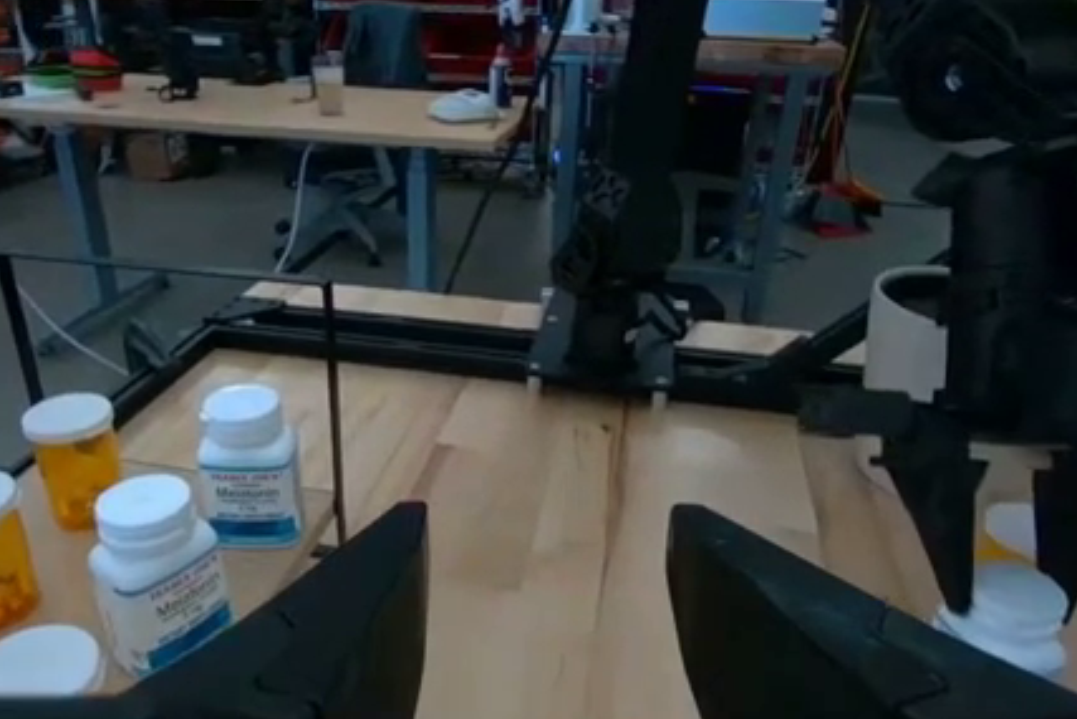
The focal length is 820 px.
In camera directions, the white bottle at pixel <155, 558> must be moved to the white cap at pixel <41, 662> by 0.019 m to the left, 0.027 m down and 0.055 m back.
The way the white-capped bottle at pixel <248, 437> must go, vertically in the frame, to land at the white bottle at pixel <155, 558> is down.
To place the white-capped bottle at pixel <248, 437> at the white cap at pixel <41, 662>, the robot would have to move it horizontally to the left in the image.
